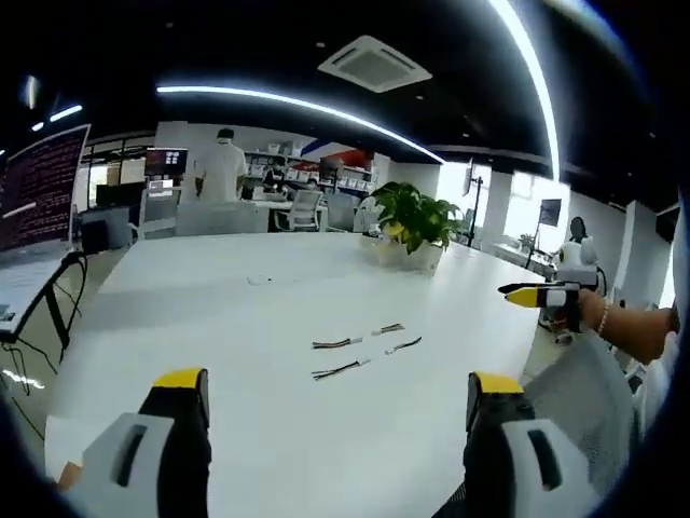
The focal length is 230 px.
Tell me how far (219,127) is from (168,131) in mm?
1352

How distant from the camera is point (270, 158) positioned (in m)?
5.14

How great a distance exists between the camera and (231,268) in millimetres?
632

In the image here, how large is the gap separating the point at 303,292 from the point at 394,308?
0.22m

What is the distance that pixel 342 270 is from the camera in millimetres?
755

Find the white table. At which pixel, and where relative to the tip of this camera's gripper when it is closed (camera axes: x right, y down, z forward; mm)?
[216, 324], offset (-229, 52, 243)

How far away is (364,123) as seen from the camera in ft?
13.65

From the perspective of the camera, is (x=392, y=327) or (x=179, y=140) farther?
(x=179, y=140)

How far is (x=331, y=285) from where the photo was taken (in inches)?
24.38

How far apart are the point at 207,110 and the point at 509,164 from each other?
23.712 feet

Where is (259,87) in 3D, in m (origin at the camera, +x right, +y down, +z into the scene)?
(-1.462, -3.217, 2.901)

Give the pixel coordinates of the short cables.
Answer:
(336, 344)

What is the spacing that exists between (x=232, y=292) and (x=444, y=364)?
0.47 meters

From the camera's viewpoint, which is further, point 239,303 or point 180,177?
point 180,177

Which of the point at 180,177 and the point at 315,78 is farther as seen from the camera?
the point at 315,78

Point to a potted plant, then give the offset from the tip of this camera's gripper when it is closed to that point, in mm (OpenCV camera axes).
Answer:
(415, 225), offset (277, -212, 677)

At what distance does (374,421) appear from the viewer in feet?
0.76

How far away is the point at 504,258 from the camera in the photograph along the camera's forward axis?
110.72 inches

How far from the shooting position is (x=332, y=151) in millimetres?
6264

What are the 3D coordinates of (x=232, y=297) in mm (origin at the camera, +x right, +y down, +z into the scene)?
(-247, 64, 471)
